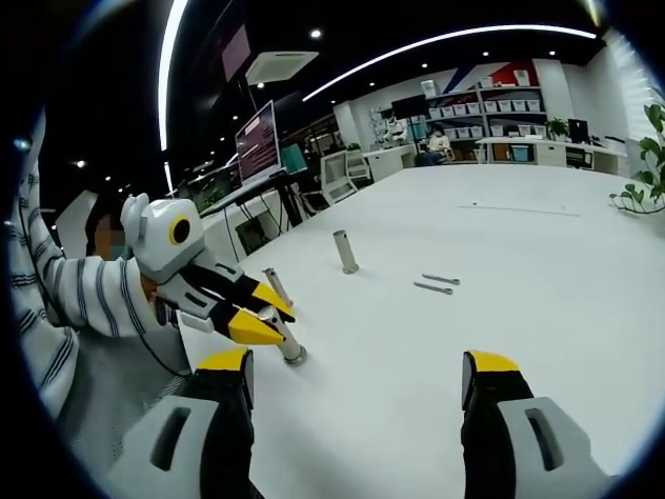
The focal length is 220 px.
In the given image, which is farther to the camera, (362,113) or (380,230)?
(362,113)

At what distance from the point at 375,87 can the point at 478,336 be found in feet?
20.929

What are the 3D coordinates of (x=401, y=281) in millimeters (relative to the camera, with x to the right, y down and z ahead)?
(90, 42, 279)

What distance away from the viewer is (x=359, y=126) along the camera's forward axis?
544.3cm

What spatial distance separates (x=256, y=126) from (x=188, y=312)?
2.408 ft

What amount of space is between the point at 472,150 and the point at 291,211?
4865 mm

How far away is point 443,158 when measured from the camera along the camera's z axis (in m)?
3.408

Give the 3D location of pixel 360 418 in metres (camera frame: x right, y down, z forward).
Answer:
(0.020, 0.132, 0.137)

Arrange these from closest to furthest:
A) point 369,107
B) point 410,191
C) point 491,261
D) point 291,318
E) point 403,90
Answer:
1. point 291,318
2. point 491,261
3. point 410,191
4. point 403,90
5. point 369,107

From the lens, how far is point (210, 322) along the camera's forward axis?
0.537ft

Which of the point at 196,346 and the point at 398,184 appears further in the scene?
the point at 398,184

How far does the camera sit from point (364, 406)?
0.477 ft

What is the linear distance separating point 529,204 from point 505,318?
358 mm

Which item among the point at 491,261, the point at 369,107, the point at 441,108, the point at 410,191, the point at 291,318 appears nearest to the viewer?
the point at 291,318

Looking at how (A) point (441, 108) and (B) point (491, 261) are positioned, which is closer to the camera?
(B) point (491, 261)

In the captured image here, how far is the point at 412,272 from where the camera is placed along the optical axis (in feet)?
0.953

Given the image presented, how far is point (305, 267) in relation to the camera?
1.332 ft

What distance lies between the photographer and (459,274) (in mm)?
250

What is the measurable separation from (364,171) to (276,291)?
3.548 meters

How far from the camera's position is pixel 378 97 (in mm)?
4837

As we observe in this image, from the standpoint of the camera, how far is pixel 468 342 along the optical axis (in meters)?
0.161

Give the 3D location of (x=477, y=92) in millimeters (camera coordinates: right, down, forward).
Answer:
(3005, -3429, 3110)

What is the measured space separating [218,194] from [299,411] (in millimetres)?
3202
